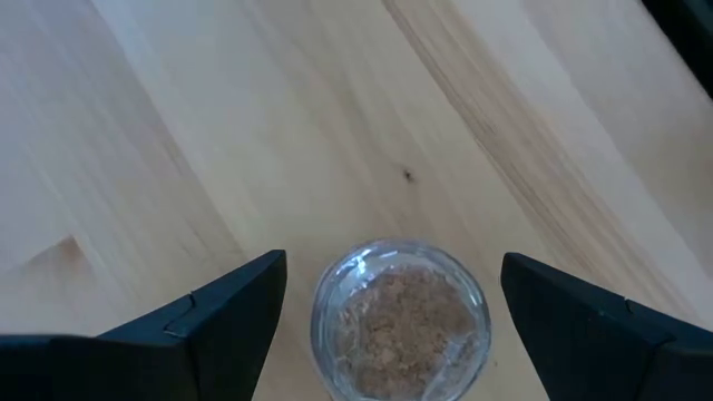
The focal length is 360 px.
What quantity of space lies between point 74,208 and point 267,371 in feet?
0.289

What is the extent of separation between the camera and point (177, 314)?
0.218ft

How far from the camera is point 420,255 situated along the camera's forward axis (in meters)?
0.075

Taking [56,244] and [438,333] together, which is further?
[56,244]

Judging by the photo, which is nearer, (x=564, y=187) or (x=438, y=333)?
(x=438, y=333)

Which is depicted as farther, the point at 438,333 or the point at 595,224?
the point at 595,224

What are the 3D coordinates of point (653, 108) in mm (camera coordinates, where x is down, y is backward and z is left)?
(-38, -140, -116)

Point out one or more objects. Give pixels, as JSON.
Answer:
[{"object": "small glass spice jar", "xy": [398, 318]}]

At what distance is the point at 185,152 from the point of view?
0.129m

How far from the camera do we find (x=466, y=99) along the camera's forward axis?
13.6 cm

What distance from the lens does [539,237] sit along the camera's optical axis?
0.132 metres

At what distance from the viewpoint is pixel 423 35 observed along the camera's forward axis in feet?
0.454

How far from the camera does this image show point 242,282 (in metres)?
0.082

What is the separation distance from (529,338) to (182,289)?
0.359 ft

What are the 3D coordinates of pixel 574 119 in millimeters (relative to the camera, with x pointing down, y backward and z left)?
(-33, -138, -83)

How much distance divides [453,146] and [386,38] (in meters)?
0.049

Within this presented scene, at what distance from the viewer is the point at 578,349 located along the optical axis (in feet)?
0.241

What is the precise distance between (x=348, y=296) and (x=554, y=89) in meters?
0.120
